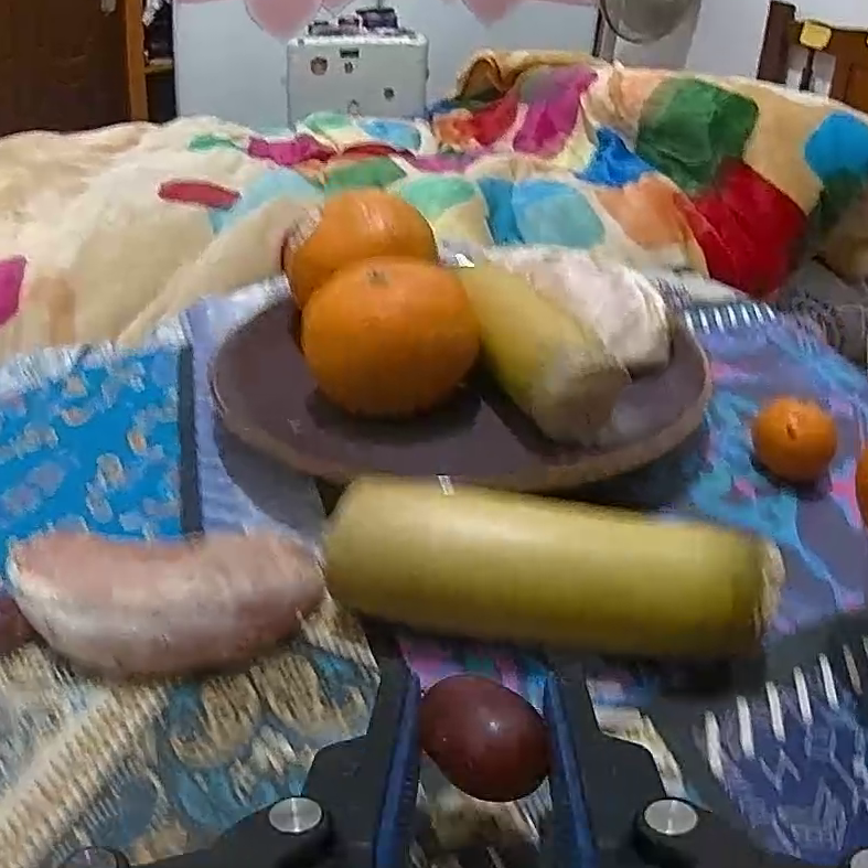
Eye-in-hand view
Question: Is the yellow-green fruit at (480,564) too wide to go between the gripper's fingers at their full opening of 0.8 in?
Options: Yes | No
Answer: Yes

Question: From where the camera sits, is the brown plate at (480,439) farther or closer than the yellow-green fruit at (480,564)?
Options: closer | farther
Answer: farther

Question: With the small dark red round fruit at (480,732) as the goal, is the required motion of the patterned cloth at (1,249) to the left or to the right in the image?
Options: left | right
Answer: right

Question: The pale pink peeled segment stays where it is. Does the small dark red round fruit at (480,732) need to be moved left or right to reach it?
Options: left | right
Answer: left

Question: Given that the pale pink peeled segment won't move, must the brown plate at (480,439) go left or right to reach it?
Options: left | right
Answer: left

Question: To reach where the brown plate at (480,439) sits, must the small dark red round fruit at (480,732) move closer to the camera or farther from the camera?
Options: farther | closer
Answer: farther

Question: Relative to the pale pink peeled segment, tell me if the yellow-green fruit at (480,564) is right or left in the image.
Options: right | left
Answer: right

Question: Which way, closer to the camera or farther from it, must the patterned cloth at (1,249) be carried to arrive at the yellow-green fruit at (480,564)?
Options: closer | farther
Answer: closer

